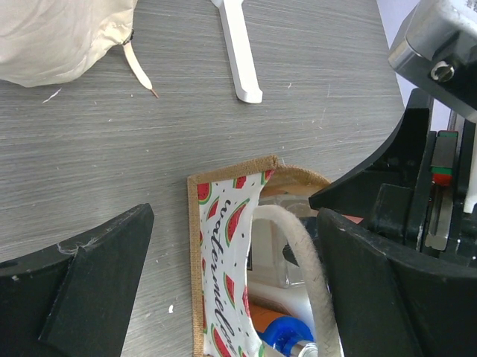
<question>Is the canvas bag at pixel (x=223, y=253) right of the gripper or left of it? Reply in plain English.</question>
<answer>Left, no doubt.</answer>
<question>What is the projected distance from the fingertips to the canvas bag at pixel (x=223, y=253) along the approach direction in m? Reply in plain English.</question>
<answer>Looks like 0.037 m.</answer>
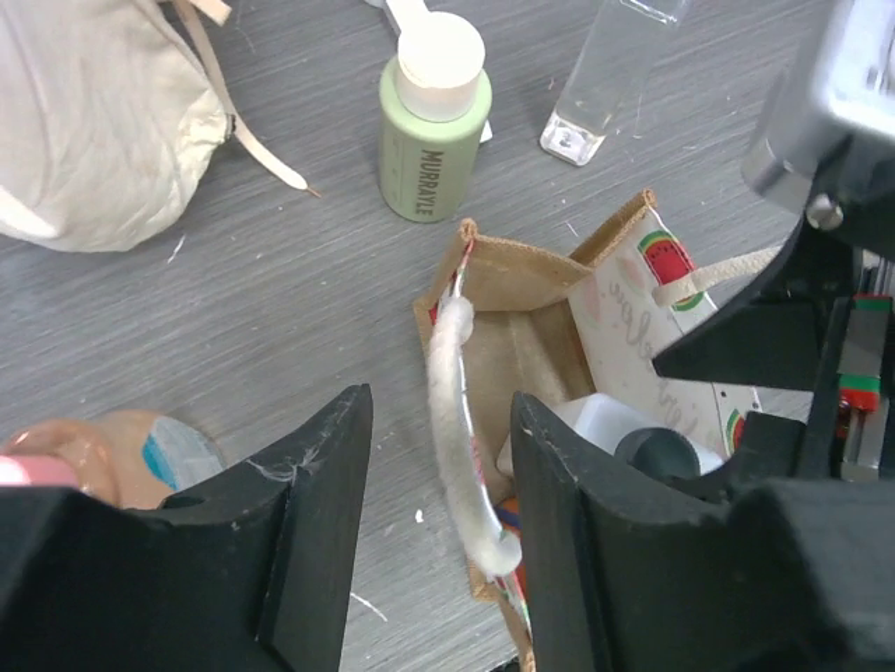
<question>What is the projected distance from the fingertips to the green bottle at pixel (x=435, y=140) along the approach direction in m? Reply in plain English.</question>
<answer>Looks like 0.213 m.</answer>
